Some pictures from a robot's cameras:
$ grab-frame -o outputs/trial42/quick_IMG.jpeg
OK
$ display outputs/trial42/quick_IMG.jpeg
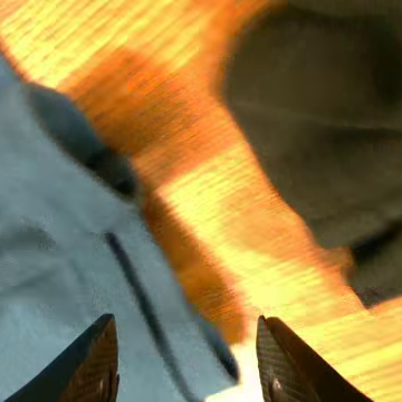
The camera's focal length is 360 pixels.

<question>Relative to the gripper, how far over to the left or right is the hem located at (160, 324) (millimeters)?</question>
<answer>14 millimetres to the left</answer>
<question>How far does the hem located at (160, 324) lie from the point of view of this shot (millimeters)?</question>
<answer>140 millimetres</answer>
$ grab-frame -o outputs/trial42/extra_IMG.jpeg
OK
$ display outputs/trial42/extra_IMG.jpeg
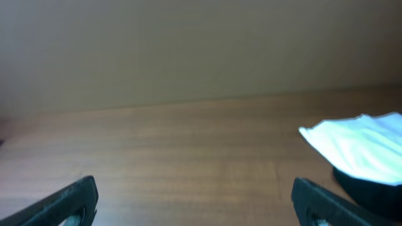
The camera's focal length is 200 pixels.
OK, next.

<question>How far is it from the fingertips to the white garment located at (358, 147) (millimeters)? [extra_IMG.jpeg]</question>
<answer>425 millimetres</answer>
